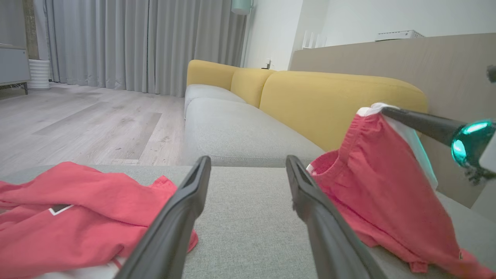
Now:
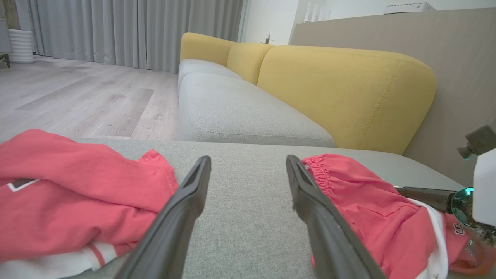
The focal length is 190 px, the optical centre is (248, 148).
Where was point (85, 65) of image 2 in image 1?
[97, 91]
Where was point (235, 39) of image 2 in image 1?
[238, 65]
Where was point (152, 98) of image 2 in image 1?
[159, 121]
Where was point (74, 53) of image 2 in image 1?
[88, 80]
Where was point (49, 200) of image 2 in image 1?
[82, 222]
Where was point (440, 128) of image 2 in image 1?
[436, 147]
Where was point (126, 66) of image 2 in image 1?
[135, 91]
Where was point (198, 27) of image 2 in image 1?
[203, 54]
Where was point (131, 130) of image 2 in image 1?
[139, 153]
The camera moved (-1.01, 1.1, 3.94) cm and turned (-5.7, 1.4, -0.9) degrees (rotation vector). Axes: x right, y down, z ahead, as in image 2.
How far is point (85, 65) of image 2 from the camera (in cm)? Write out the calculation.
In image 1: (97, 91)
Lens distortion: too large to triangulate
Depth ≈ 250.0 cm
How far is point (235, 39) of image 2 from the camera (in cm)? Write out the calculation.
In image 1: (238, 65)
Lens distortion: small
With the camera's turn undone = (238, 65) rotated by (5.7, -1.4, 0.9) degrees = (234, 41)
Parallax in y = 41 − 39 = 2 px, too small to triangulate
Depth ≈ 331.6 cm
